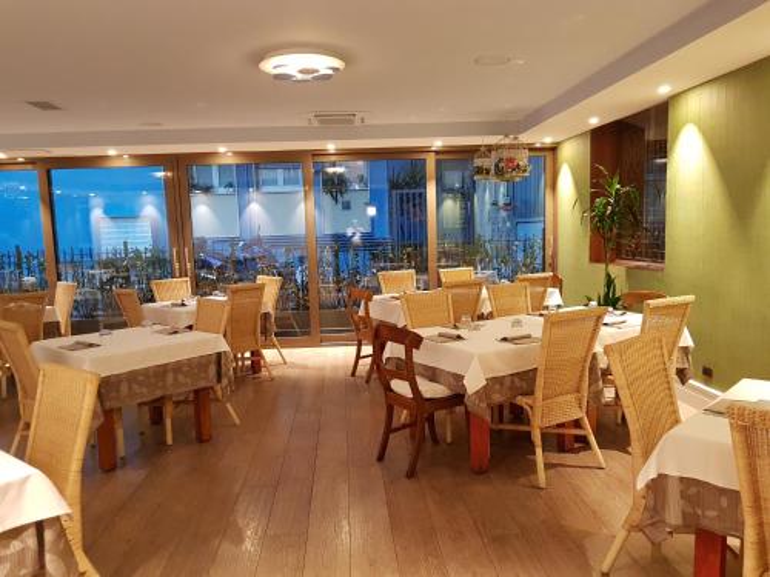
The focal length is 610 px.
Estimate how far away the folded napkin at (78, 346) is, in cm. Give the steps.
Edge pixels: (61, 348), (98, 343)
Real span: about 25.7 cm
Span in the image = sqrt((98 - 61)^2 + (348 - 343)^2) = 37 px
Depth = focal length * real span / span in the image = 610 * 25.7 / 37 = 423.7 cm
